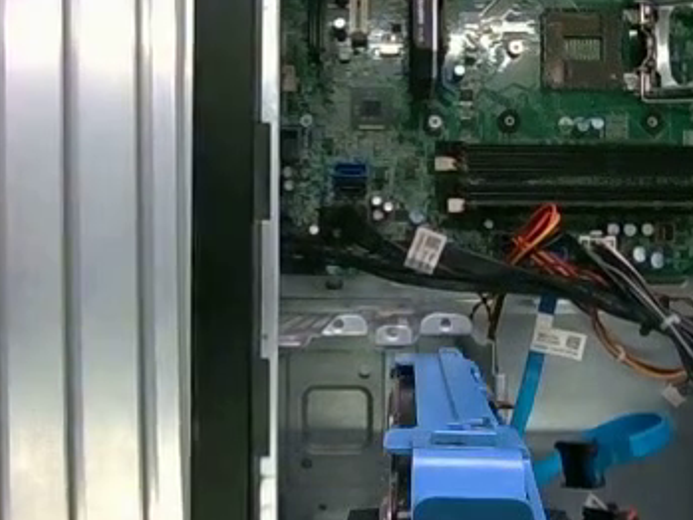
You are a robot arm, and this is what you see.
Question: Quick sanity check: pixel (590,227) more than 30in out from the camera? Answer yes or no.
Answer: No

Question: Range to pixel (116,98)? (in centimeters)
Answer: That's 43.4cm.

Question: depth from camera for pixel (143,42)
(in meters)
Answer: Roughly 0.437m.

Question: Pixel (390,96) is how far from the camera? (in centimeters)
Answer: I'd estimate 40.8cm.

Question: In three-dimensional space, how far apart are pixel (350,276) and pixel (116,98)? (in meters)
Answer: My estimate is 0.160m.

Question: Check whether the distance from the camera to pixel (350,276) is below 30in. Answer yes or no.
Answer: Yes

